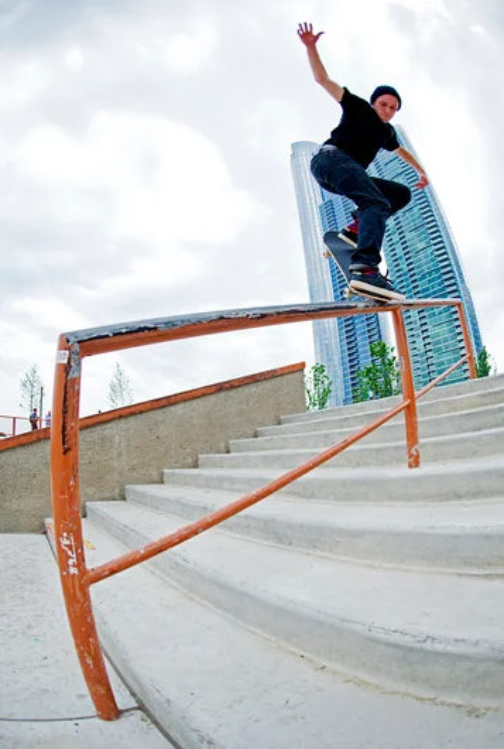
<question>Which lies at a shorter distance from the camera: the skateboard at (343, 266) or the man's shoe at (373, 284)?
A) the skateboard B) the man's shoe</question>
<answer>B</answer>
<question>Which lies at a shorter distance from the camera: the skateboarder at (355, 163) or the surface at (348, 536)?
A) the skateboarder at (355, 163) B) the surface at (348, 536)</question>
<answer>B</answer>
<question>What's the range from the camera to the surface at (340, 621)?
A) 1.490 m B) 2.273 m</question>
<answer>A</answer>
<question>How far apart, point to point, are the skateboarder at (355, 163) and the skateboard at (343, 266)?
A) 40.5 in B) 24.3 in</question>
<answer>B</answer>
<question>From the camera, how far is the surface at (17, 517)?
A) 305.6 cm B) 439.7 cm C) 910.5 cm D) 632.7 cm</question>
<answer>B</answer>
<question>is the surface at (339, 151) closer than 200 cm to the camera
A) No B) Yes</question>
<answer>A</answer>
